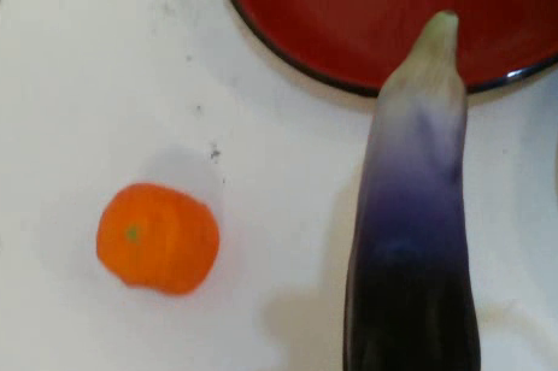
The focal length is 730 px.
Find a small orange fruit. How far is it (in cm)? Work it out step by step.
Pixel: (159, 237)
Opposite edges: (98, 224), (217, 252)
Apparent size = √((217 - 98)² + (252 - 224)²) = 122 px
Actual size ≈ 6.7 cm
Depth = focal length × actual size / apparent size = 730 × 6.7 / 122 = 40.1 cm
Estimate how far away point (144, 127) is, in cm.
44.3
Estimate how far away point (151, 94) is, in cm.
44.4
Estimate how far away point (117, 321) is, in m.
0.434
